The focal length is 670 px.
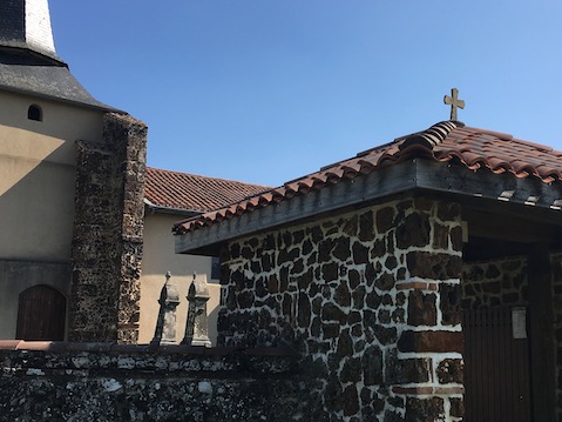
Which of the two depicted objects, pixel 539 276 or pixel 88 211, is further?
pixel 88 211

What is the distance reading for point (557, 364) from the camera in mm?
8718

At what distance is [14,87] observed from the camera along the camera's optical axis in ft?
57.6

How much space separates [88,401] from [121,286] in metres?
10.3

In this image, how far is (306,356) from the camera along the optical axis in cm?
744

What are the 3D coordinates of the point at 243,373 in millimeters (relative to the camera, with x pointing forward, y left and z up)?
(7383, 406, -1774)

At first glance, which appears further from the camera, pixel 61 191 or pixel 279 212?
pixel 61 191

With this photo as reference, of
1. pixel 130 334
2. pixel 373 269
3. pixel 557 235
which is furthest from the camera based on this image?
pixel 130 334

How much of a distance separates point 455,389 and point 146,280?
44.3 ft

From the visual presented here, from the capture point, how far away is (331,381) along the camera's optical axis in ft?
22.9

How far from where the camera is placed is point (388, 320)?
6103 mm

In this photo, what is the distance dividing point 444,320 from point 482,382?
4127 millimetres

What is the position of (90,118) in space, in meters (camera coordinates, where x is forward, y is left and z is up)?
(18.94, 5.21, 2.54)

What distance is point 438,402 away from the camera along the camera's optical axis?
5.68 metres

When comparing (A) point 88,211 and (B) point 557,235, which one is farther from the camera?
(A) point 88,211

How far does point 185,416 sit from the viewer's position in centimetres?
722

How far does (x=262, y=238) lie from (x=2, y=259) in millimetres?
10633

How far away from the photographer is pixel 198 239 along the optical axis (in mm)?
9229

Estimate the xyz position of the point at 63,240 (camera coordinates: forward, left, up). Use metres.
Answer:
(17.90, 5.62, -0.77)

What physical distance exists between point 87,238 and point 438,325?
1351cm

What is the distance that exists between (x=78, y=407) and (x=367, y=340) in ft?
10.1

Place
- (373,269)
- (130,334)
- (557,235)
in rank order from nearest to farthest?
(373,269) → (557,235) → (130,334)

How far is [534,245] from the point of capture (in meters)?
8.64
